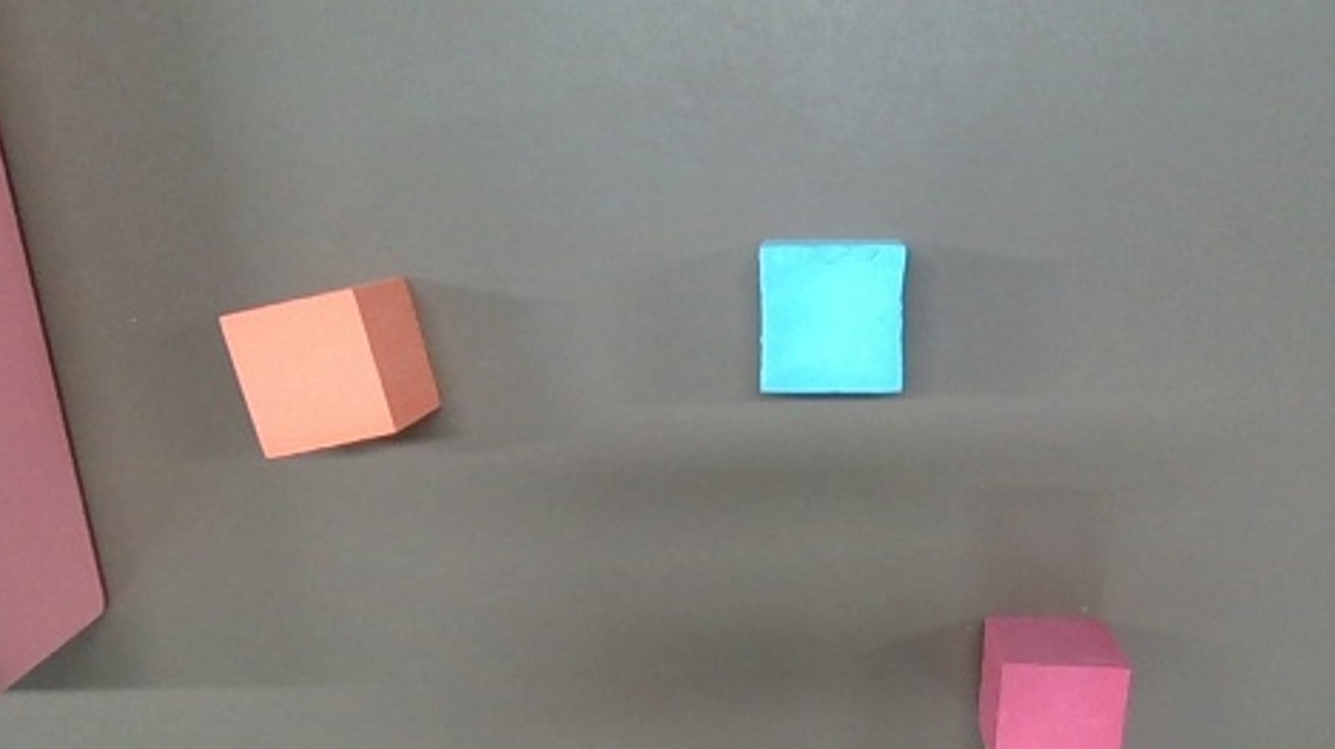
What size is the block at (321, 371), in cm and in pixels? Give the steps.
Physical size ≈ 7.9 cm
Edges: (242, 389), (425, 348)
Apparent size = √((425 - 242)² + (389 - 348)²) = 188 px
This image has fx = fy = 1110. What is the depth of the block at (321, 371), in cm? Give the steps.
Distance from the camera = focal length × physical size / apparent size = 1110 × 7.9 / 188 = 46.6 cm
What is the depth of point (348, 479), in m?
0.534
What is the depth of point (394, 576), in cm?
54.8
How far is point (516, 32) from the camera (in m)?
0.476
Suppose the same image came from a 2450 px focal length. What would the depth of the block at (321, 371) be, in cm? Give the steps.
Distance from the camera = focal length × physical size / apparent size = 2450 × 7.9 / 188 = 103.0 cm
